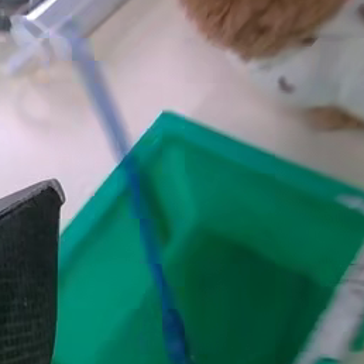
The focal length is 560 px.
How distant is point 2,316 from point 321,330 (centimeters)? Return JSON. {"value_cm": 13.9}
Who's farther from the camera here, point 16,174 or point 30,330? Return JSON. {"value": "point 16,174"}
Please compute the straight-line distance between point 54,106 and point 30,330. Measure in centimeters. Return JSON. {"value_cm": 34.0}
Please compute the straight-line distance between point 9,128 and point 4,112. Measure in centimeters. Return JSON. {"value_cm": 1.8}
Which would the camera see as farther away: point 54,106 or point 2,316? Return JSON. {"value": "point 54,106"}
Out of point 4,112 and point 321,330, which one is the farther away? Return JSON. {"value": "point 4,112"}
Is the separation between point 9,128 and the camera under 30 cm? Return JSON. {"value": false}
